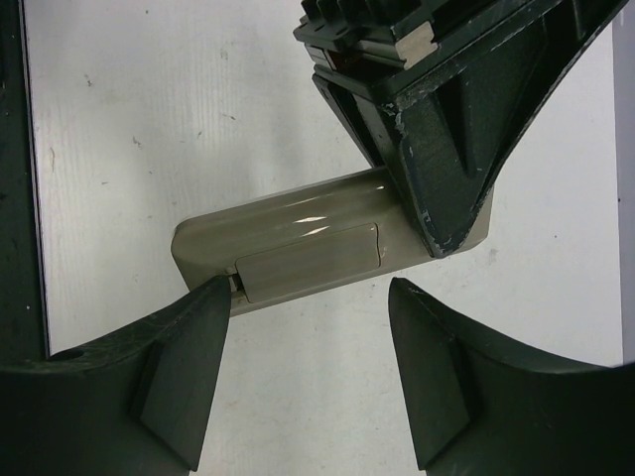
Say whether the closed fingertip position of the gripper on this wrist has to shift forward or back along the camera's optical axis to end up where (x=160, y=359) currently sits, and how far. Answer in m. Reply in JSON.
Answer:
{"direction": "back", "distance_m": 0.066}

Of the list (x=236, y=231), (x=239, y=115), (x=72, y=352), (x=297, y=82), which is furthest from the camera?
(x=297, y=82)

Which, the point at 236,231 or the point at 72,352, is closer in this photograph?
the point at 72,352

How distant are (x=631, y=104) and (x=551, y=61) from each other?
0.626 m

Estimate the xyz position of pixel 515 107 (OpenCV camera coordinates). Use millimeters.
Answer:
(65, -42, 125)

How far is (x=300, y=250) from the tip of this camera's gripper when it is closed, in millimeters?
15

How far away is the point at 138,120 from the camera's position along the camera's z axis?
0.980 ft

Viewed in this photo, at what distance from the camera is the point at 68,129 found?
280 mm

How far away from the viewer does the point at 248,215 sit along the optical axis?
143 mm

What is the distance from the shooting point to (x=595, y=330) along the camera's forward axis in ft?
1.759

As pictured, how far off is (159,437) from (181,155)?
0.864ft

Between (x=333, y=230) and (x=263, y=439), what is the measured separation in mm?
270

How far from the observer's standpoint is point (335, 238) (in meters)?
0.146

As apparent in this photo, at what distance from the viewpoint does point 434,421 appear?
3.73 inches

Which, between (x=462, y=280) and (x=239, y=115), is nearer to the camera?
(x=239, y=115)

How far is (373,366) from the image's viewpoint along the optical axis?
386mm

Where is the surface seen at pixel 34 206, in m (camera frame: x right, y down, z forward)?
(-0.197, -0.021, 0.271)

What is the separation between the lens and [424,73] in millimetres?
95

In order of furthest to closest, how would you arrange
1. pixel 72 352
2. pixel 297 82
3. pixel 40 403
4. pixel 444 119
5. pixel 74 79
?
pixel 297 82, pixel 74 79, pixel 444 119, pixel 72 352, pixel 40 403

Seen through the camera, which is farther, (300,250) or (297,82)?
(297,82)

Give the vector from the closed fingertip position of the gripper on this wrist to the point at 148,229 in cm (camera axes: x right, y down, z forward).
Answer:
(-12.6, -2.4, 15.2)

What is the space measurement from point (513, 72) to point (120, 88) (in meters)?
0.280

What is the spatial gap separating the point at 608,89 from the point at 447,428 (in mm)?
658

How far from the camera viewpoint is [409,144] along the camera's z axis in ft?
0.379

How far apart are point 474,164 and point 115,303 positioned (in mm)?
270

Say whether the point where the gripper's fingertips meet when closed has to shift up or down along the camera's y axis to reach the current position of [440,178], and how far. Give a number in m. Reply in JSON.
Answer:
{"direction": "up", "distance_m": 0.038}

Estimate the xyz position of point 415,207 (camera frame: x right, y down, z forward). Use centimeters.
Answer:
(3.4, -1.0, 13.4)
